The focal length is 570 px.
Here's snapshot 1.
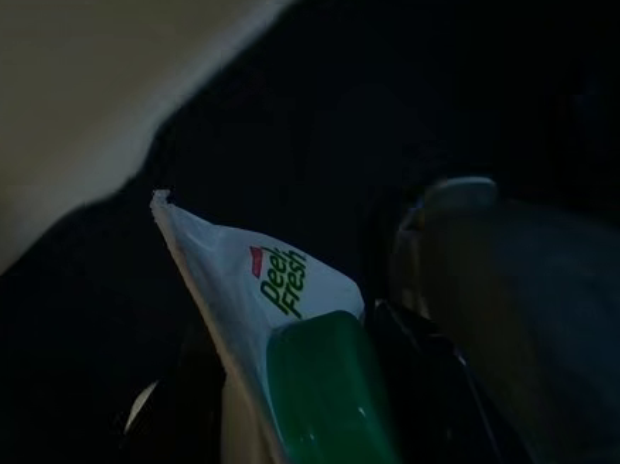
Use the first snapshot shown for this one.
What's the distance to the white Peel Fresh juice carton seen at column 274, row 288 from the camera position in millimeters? 93 millimetres
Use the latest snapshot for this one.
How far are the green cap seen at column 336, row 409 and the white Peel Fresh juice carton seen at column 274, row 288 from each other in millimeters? 27 millimetres
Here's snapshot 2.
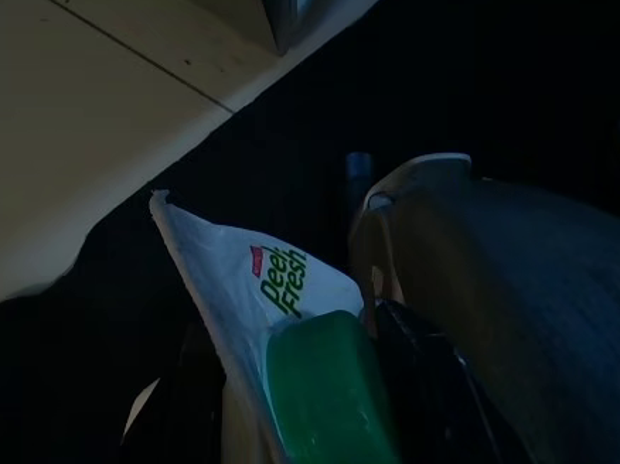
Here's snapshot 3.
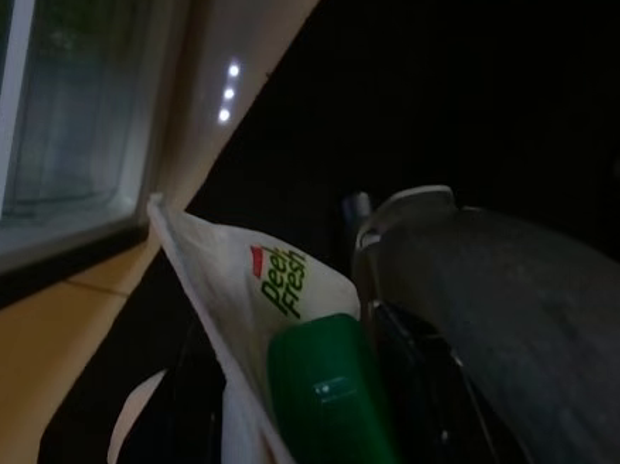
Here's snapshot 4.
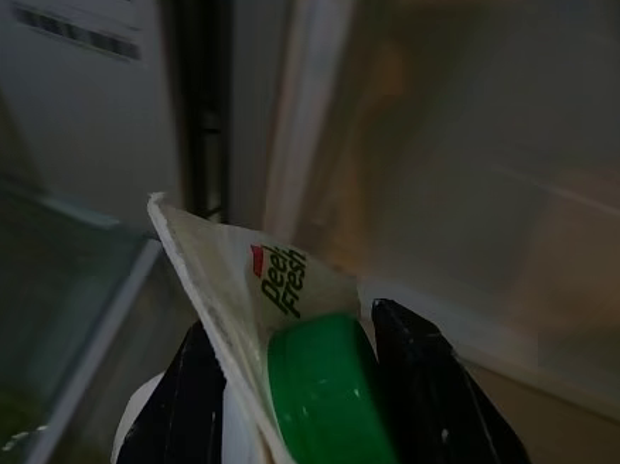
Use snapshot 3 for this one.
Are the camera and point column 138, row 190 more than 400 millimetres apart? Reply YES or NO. YES
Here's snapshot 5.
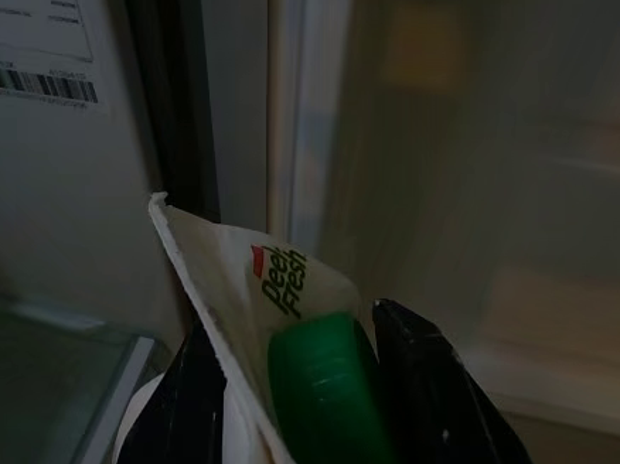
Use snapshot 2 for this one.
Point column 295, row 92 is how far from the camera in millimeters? 609 millimetres
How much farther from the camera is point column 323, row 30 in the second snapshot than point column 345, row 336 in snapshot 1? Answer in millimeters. 523 millimetres
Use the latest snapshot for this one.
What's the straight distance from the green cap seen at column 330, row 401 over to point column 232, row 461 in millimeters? 15 millimetres
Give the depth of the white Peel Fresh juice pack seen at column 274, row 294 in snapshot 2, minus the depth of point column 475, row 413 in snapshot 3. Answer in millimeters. 23 millimetres
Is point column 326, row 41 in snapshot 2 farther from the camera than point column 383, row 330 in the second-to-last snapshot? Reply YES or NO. YES
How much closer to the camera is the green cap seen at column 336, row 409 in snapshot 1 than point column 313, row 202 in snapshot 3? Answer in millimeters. 561 millimetres
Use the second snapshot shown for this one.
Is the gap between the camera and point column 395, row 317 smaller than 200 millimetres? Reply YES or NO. YES
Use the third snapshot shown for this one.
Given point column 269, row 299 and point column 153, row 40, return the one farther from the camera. point column 153, row 40
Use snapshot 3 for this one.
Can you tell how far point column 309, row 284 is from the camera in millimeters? 114 millimetres
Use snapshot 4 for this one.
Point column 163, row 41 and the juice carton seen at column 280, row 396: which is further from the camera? point column 163, row 41
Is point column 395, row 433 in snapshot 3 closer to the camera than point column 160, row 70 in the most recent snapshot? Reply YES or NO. YES
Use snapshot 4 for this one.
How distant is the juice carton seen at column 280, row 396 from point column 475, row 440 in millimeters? 24 millimetres
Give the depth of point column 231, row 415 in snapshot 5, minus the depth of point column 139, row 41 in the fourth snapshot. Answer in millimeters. -254 millimetres
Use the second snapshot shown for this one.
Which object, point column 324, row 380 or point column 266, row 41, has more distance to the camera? point column 266, row 41
